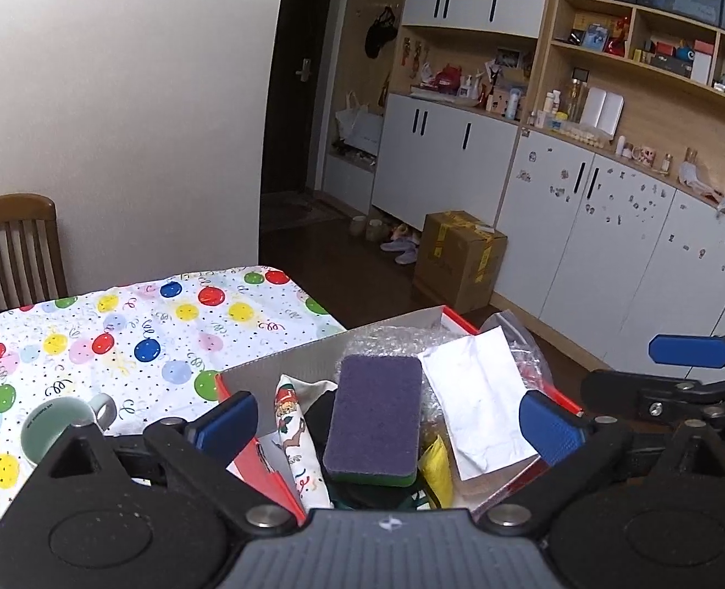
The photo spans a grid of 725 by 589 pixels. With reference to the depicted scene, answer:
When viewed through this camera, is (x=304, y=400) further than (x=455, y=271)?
No

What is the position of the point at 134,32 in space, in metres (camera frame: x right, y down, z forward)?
(-0.652, -0.728, 0.844)

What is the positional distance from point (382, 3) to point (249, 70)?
2.108 m

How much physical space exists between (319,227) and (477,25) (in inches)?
63.62

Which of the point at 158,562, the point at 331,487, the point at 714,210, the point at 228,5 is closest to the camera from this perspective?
the point at 158,562

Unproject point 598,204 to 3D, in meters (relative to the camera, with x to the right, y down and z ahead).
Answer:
(1.006, -0.391, 1.523)

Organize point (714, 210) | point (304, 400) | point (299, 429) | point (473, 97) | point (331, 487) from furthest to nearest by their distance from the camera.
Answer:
point (473, 97), point (714, 210), point (304, 400), point (299, 429), point (331, 487)

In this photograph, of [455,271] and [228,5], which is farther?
[455,271]

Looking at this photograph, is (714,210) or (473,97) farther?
(473,97)

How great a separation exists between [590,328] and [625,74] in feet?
4.129

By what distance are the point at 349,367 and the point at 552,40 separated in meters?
1.919

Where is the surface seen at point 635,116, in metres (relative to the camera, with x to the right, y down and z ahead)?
(1.285, -0.858, 1.510)

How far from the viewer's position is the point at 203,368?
0.474 m

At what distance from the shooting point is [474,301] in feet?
6.610

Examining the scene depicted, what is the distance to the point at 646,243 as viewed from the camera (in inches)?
54.50

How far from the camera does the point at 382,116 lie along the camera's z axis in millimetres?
2636

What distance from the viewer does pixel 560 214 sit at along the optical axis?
167.9 cm

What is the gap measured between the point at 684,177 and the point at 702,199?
18.0 centimetres

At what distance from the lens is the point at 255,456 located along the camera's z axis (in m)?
0.283

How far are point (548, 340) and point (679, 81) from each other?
4.586 feet

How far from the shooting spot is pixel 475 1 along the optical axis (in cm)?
168.3

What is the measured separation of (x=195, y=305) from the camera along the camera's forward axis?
1.897 ft

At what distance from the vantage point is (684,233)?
124.2cm
